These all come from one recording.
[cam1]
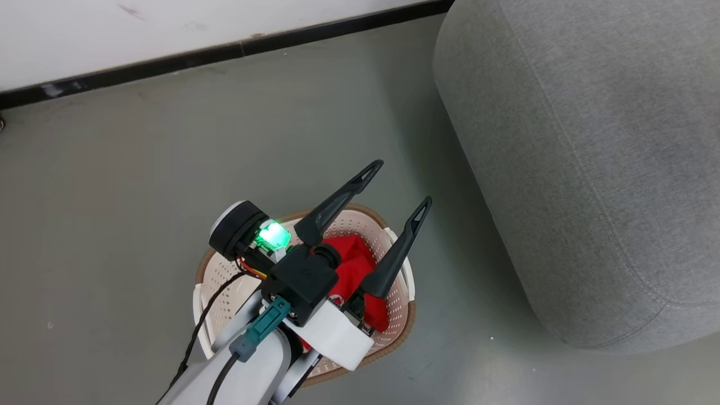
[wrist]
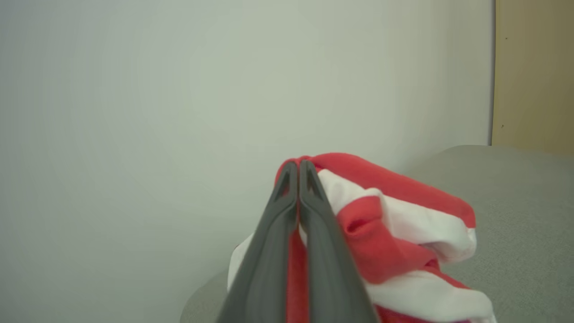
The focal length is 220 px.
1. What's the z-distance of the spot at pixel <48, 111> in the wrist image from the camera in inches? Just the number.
17.5
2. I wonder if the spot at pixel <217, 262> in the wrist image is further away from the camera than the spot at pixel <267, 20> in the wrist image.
Yes
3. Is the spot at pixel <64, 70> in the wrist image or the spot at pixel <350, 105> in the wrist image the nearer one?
spot at pixel <64, 70> in the wrist image
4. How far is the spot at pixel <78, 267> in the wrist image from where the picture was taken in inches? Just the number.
20.8
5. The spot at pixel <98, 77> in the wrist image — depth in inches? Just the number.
18.2
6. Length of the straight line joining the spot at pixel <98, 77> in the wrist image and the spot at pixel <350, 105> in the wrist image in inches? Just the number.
26.1
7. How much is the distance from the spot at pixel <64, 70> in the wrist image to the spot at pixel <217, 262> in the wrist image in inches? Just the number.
23.3
